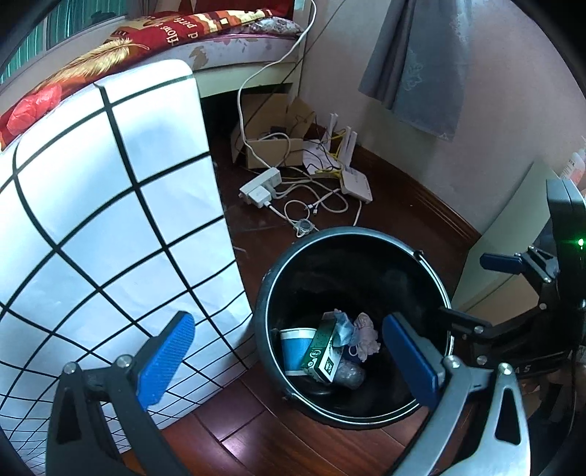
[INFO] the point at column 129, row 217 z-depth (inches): 3
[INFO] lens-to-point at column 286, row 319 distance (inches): 15
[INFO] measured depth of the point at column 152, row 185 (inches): 3
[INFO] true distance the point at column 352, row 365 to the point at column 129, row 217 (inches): 16
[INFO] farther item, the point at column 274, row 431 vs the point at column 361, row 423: point at column 274, row 431
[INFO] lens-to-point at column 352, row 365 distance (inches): 14
